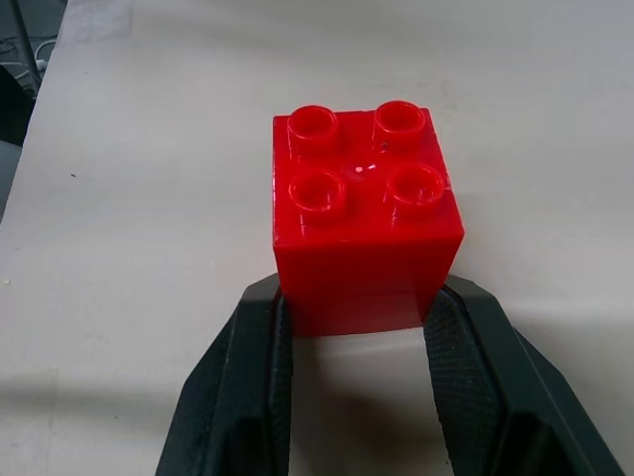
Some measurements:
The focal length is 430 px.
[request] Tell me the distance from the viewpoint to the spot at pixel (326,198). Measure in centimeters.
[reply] 7.4 centimeters, roughly.
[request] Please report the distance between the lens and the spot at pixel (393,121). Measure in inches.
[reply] It's roughly 3.2 inches from the lens.
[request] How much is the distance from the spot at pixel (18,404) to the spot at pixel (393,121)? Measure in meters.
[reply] Close to 0.097 meters.
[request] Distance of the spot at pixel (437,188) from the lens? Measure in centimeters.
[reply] It's about 7.0 centimeters away.
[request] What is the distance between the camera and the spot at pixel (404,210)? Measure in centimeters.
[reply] 6.9 centimeters, roughly.
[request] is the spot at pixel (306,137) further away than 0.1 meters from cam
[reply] no
